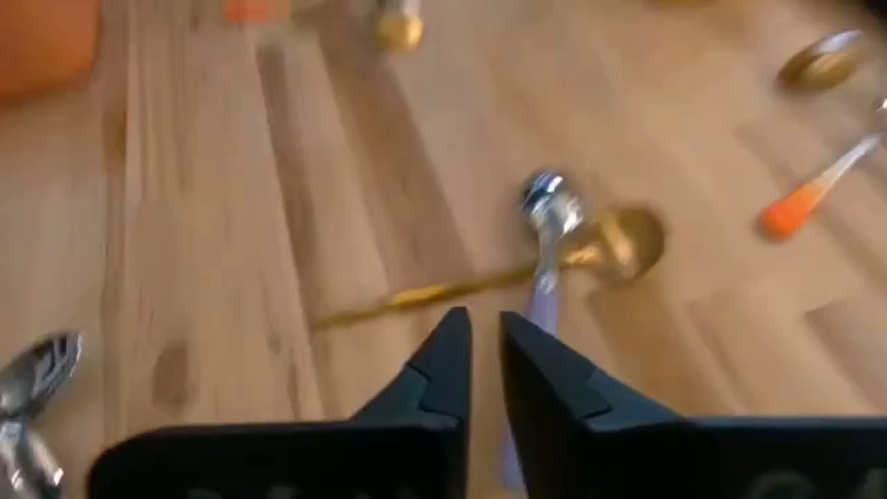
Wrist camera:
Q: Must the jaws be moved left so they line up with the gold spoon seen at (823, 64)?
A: no
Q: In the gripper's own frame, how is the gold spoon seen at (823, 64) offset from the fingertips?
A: 8.2 in to the right, 2.6 in up and 7.5 in forward
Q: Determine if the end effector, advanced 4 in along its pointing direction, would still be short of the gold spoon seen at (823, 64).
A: yes
